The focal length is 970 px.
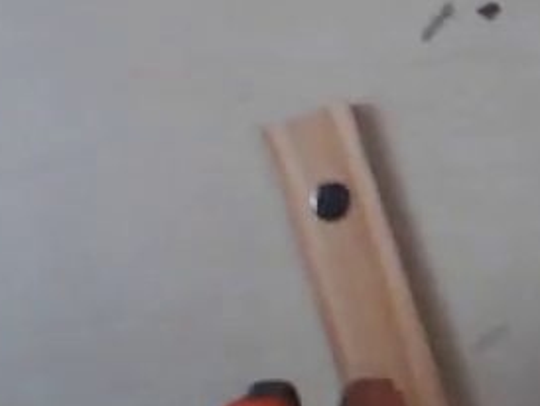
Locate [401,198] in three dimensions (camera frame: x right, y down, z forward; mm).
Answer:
(25, -1, 186)

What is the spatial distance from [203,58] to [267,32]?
0.013m

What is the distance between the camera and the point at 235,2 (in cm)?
18.9

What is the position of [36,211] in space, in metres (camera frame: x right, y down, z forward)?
(-0.046, 0.002, 0.193)

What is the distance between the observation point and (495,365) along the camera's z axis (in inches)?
7.25

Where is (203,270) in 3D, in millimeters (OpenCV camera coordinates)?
(-13, 13, 190)

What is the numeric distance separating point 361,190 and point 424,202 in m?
0.013

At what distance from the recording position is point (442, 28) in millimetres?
185

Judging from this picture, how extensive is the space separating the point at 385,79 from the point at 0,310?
0.087m

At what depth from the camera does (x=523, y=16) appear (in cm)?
18.4

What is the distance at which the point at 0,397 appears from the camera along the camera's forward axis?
193mm

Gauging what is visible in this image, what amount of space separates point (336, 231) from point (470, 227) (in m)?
0.026

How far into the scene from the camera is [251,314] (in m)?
0.189

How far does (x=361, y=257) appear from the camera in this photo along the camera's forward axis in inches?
7.24

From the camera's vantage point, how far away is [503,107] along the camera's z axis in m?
0.184

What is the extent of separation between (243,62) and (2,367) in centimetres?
7.6

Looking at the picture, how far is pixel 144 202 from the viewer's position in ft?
0.626

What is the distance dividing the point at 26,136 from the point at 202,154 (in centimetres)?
3.5
